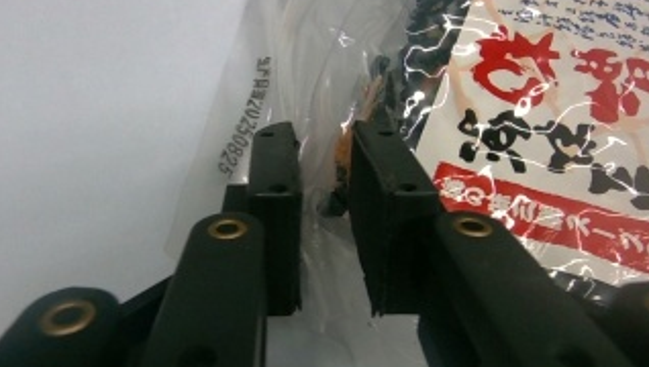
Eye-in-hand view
the bag at (496,94) depth (from camera) = 11.4 centimetres.
the point at (525,192) depth estimate = 10.0 centimetres.
depth of the point at (268,117) = 10.7 centimetres.
camera-to-point at (147,247) distance = 9.5 centimetres.
additional distance the point at (150,237) beyond the point at (460,261) = 3.0 centimetres.
the point at (582,66) depth = 12.5 centimetres.
